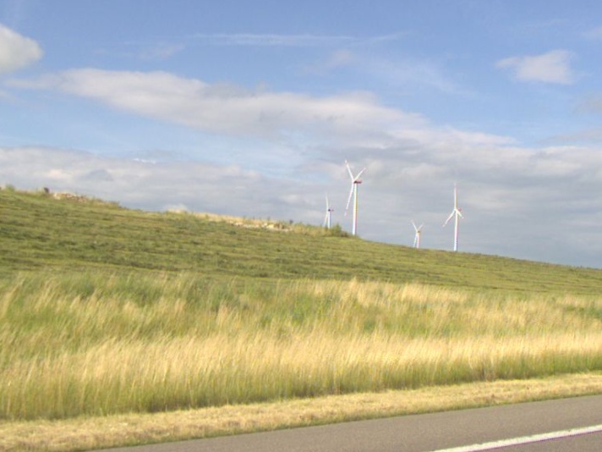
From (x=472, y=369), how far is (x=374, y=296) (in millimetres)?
20001

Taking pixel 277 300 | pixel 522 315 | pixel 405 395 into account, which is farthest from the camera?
pixel 522 315

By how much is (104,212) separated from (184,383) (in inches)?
2435

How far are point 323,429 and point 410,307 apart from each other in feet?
98.8

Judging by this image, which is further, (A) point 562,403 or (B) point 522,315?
(B) point 522,315

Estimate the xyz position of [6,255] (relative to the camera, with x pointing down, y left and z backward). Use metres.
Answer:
(1.25, 13.18, -36.78)

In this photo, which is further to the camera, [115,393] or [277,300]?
[277,300]

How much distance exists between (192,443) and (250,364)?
6426mm

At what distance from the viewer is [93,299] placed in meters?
28.7

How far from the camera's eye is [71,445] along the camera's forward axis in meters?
9.32

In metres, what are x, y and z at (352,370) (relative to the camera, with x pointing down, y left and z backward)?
(2.97, -1.09, -17.80)

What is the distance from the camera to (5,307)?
24454 mm

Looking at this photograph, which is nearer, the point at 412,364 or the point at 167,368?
the point at 167,368

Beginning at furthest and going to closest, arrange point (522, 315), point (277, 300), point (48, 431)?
1. point (522, 315)
2. point (277, 300)
3. point (48, 431)

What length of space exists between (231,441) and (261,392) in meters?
5.45

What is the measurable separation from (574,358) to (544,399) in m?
8.36

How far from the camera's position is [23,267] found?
116 feet

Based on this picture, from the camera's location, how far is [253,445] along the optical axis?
9639 mm

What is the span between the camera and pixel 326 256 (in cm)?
6644

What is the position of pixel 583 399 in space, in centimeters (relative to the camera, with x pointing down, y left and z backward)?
(311, -520, -1561)

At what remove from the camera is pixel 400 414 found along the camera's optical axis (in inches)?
510

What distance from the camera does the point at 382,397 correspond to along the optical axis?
15.5m

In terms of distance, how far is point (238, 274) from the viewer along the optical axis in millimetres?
48487
